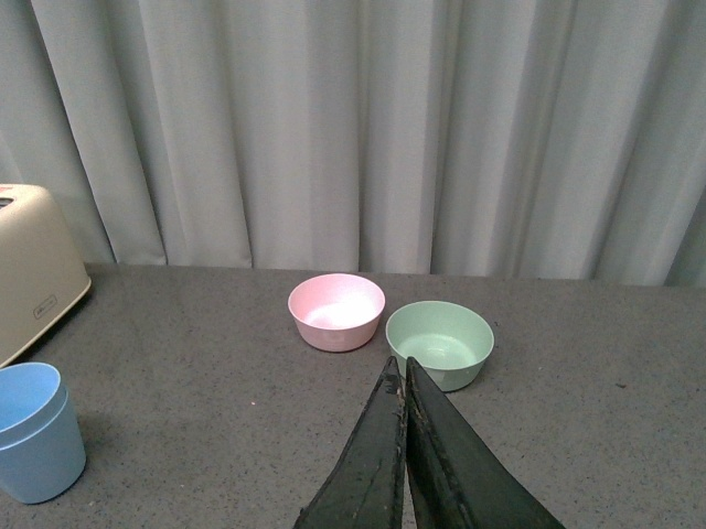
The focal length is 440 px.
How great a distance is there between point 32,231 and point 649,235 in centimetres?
83.2

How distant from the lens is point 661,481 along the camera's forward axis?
0.378 metres

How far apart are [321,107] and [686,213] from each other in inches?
20.64

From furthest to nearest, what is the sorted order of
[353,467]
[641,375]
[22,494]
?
[641,375]
[22,494]
[353,467]

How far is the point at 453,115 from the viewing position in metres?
0.604

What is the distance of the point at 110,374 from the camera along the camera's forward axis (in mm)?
496

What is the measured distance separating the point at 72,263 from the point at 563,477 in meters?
0.626

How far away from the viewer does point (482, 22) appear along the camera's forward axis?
0.536 m

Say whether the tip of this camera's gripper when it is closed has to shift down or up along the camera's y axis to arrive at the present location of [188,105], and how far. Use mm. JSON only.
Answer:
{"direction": "up", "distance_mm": 231}

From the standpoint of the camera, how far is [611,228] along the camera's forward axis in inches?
26.46

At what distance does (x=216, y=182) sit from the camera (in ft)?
2.019

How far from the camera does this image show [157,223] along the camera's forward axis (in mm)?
683

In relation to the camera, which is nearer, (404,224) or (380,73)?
(380,73)

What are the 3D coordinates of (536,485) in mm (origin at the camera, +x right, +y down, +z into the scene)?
(157, 185, 374)

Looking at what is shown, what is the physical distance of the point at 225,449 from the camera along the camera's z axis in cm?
40.7

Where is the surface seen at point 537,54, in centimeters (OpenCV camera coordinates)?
(22.7, -26.6, 53.8)

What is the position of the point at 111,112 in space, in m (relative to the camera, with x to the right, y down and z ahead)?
(-0.314, -0.204, 0.566)

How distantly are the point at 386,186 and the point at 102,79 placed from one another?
1.288 ft

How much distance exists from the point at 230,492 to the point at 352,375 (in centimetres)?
17.5

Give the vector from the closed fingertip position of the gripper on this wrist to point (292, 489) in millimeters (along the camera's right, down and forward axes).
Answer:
(-59, 164, 270)

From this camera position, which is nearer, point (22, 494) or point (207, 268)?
point (22, 494)

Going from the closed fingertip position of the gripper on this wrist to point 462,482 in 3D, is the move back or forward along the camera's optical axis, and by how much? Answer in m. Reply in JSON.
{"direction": "back", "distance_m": 0.036}

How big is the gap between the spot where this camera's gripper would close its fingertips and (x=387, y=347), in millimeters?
437

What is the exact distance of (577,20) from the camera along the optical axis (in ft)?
1.756

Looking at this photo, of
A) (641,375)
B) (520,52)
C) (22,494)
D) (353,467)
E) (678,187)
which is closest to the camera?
(353,467)

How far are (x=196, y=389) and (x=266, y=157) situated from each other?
0.325m
